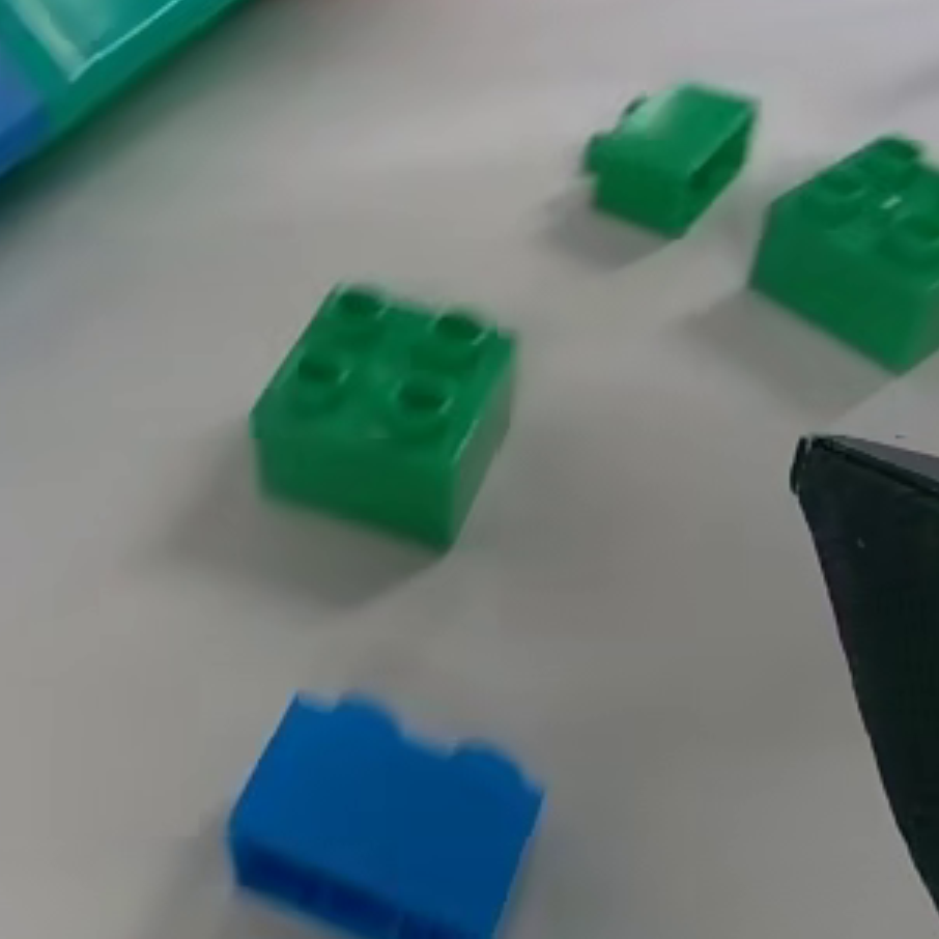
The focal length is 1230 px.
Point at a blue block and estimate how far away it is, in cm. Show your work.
Position in the image: (371, 831)
Edges: (259, 768), (511, 883)
Size in pixels = √((511 − 259)² + (883 − 768)²) = 277 px
Physical size ≈ 3.0 cm
Depth = focal length × physical size / size in pixels = 1230 × 3.0 / 277 = 13.3 cm
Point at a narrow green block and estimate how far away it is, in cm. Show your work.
Position in the image: (676, 147)
Edges: (627, 111), (720, 194)
Size in pixels = √((720 − 627)² + (194 − 111)²) = 125 px
Physical size ≈ 2.4 cm
Depth = focal length × physical size / size in pixels = 1230 × 2.4 / 125 = 23.6 cm
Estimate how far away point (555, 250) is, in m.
0.235
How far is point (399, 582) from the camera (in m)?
0.179
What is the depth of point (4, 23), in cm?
22.0
